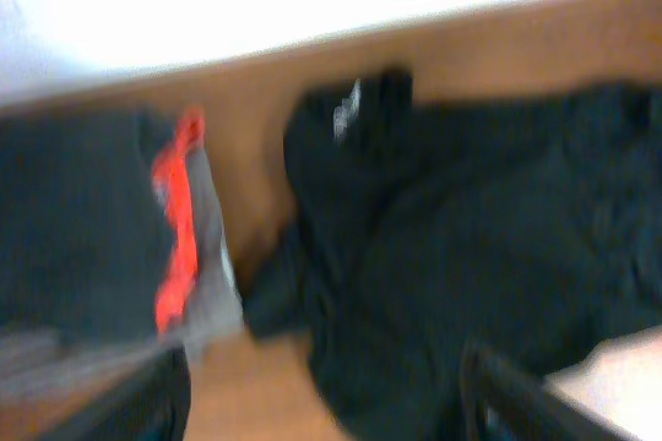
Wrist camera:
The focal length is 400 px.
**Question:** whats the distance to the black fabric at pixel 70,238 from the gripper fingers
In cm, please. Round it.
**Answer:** 36

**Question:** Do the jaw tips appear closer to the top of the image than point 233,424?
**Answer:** yes

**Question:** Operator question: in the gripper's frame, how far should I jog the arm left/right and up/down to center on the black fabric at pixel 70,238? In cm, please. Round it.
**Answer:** left 24 and down 10

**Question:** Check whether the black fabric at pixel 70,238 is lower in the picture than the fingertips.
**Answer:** no

